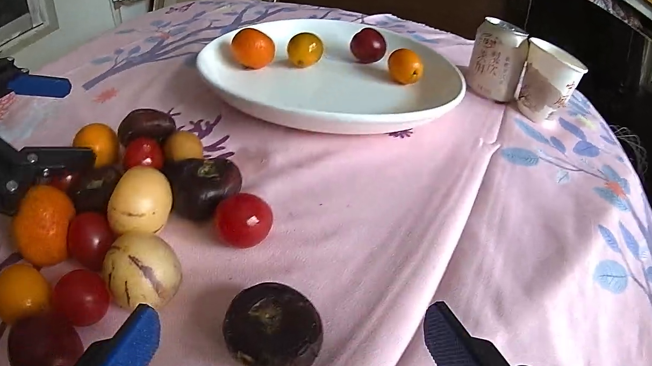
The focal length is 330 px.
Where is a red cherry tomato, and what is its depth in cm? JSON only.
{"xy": [244, 217], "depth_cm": 16.2}
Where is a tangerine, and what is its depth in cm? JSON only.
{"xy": [253, 49], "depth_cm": 29.2}
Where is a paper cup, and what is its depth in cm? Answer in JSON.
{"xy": [552, 76], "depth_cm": 23.6}
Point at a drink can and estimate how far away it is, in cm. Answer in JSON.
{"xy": [501, 47], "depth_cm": 26.6}
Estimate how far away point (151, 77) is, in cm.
32.6
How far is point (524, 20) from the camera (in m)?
0.708
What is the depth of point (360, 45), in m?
0.319
